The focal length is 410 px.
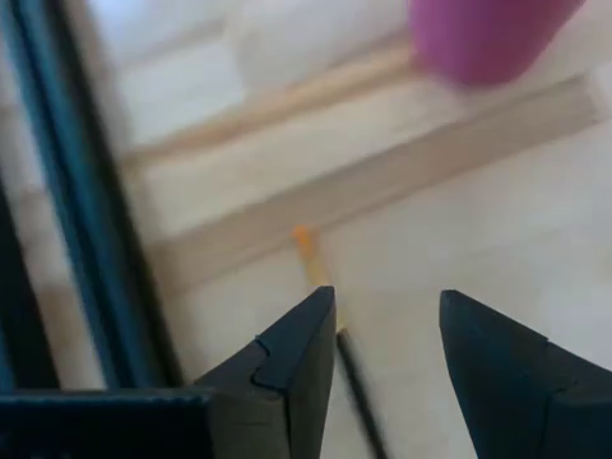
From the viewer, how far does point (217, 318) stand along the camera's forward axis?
6.98 inches

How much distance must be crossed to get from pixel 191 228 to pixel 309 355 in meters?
0.12

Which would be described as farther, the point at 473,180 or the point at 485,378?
the point at 473,180

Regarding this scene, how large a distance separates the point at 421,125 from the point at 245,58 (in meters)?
0.08

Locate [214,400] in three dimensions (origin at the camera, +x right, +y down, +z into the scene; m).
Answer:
(-0.008, 0.015, 0.037)

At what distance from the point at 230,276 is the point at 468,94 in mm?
125

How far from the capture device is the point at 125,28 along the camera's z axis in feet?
0.65

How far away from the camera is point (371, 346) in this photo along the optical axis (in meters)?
0.16

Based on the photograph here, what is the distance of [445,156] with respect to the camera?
0.540ft

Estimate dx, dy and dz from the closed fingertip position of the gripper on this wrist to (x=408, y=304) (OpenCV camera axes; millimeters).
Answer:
(19, 10, 55)

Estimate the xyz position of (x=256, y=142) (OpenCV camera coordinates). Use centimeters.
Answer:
(-2.0, -3.7, 18.1)

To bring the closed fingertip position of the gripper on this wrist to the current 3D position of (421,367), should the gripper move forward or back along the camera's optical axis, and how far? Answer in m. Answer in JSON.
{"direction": "forward", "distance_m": 0.052}

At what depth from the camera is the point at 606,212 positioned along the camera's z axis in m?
0.15

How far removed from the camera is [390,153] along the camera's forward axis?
16.9 cm

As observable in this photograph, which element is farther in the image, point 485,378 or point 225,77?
point 225,77

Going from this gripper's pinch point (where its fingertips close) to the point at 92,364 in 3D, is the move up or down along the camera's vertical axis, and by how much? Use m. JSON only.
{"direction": "down", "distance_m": 0.037}

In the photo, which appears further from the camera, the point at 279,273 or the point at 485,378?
the point at 279,273

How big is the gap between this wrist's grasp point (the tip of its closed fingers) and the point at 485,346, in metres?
0.04

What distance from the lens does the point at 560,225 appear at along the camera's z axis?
0.15m

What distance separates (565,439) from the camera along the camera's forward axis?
5.1 cm

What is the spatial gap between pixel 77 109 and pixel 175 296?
0.290 ft

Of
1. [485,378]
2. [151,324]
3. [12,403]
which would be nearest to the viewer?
[12,403]

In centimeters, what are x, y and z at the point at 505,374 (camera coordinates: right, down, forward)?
(3.4, 2.5, 6.7)

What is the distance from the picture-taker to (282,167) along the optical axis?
0.583 ft

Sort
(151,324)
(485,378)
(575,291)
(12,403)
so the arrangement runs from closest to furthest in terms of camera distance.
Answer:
(12,403)
(485,378)
(575,291)
(151,324)

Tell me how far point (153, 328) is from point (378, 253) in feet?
0.32

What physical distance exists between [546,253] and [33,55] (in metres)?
0.23
